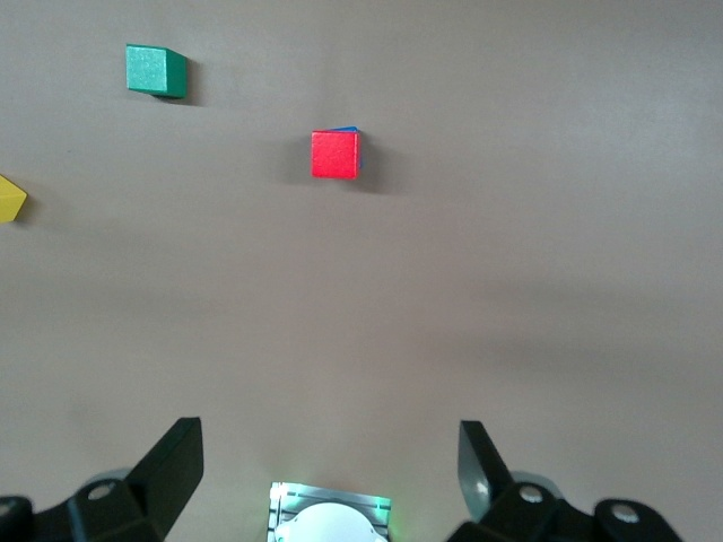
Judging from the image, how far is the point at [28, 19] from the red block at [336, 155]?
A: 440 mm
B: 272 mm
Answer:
A: 440 mm
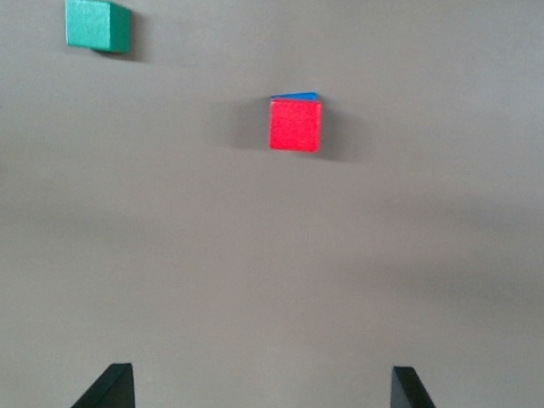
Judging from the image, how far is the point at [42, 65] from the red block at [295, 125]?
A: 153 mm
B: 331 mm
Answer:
B: 331 mm
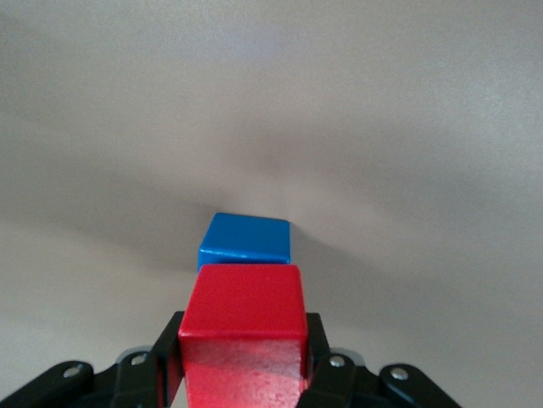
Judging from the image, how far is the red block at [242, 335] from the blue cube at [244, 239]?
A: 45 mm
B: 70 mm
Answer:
B: 70 mm
